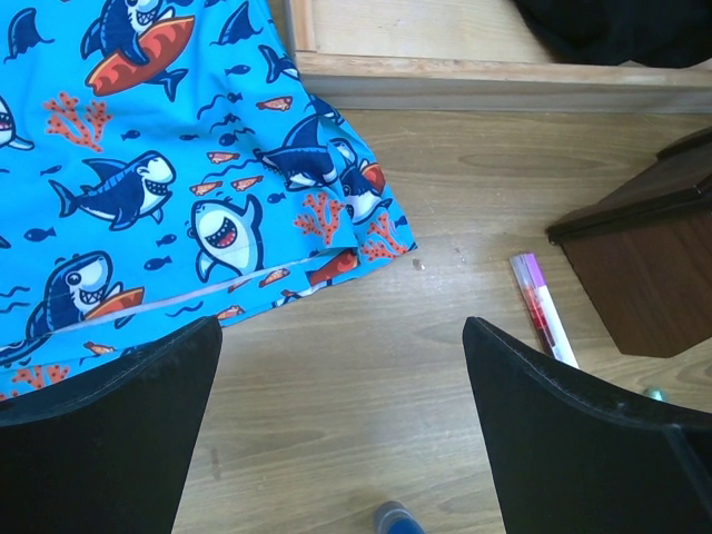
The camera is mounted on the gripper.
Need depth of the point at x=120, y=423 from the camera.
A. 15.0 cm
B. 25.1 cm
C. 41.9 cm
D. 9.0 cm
D
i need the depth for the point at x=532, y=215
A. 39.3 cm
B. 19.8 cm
A
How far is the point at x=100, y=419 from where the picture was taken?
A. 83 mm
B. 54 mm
A
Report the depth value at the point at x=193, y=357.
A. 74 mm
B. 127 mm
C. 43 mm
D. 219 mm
B
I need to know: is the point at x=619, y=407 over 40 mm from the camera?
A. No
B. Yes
B
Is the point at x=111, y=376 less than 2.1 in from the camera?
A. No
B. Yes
A
